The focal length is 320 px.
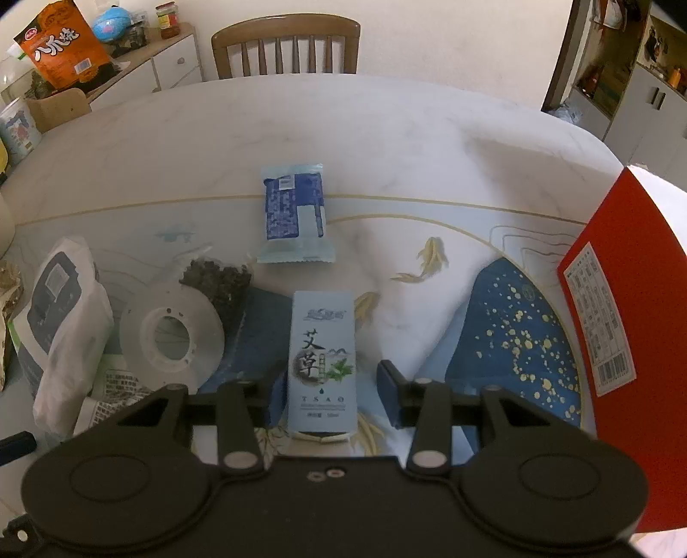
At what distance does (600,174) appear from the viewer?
0.963 ft

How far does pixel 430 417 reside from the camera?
7.7cm

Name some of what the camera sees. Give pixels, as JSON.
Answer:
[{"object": "pale blue TSAO box", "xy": [322, 361]}, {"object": "round table", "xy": [387, 142]}, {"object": "blue sachet", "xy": [294, 215]}, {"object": "clear tape reel", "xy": [172, 335]}, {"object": "red box", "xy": [627, 266]}]

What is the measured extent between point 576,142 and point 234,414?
1.707ft

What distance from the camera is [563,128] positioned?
35.7 centimetres

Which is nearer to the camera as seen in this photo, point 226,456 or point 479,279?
point 226,456

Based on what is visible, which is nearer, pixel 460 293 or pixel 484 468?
pixel 484 468

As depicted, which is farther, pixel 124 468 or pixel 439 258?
pixel 439 258

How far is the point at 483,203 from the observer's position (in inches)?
9.88

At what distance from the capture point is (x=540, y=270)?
0.701ft

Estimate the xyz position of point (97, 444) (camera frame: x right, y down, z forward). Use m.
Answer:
(-0.057, 0.033, 0.050)

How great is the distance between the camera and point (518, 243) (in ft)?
0.75

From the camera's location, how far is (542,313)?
19.5 cm

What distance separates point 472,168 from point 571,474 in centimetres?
29.8

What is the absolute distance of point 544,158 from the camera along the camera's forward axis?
0.30 metres

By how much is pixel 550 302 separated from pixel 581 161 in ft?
0.88

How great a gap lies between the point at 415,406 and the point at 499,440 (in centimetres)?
3.8

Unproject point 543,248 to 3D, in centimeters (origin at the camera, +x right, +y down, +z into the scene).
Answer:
(16.2, -4.2, 22.5)
